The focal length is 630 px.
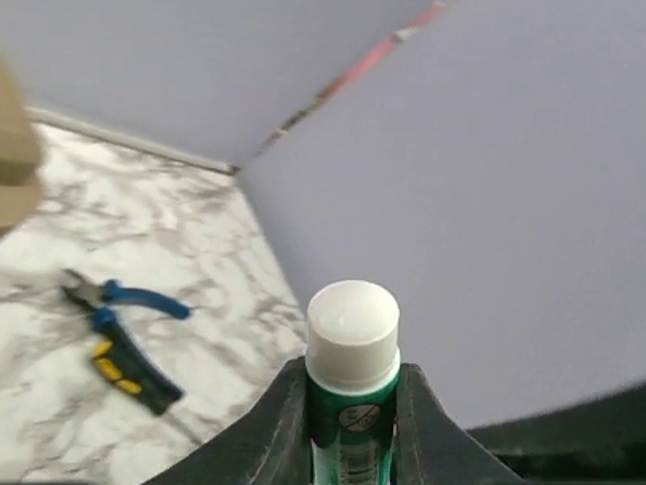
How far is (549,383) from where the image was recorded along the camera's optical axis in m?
0.762

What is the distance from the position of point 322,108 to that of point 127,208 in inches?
14.46

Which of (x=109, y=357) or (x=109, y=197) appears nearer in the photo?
(x=109, y=357)

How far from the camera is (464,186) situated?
0.845m

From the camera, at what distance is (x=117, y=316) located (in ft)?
1.908

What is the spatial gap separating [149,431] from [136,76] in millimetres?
405

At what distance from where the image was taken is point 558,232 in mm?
777

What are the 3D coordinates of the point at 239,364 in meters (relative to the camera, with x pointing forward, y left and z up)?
(0.721, 0.095, -0.140)

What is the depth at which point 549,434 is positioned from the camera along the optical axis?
179mm

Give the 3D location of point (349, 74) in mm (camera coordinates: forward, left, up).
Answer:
(953, -41, 247)

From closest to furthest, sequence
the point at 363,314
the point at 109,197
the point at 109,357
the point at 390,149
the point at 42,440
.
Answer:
the point at 363,314, the point at 42,440, the point at 109,357, the point at 109,197, the point at 390,149

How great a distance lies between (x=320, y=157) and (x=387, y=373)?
2.792 ft

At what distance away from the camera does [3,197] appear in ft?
1.041

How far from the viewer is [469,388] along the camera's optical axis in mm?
815

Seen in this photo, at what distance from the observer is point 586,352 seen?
29.38 inches

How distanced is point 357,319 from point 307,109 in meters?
0.889

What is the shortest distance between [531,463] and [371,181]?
75.6 centimetres

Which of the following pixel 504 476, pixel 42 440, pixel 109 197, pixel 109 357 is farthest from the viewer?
pixel 109 197

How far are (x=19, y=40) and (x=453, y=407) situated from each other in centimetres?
64.4

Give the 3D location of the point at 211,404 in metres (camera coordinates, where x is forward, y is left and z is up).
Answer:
(0.644, 0.113, -0.166)

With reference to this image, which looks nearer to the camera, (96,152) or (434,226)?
(96,152)

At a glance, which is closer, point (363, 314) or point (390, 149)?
point (363, 314)

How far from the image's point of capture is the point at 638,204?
0.732 metres
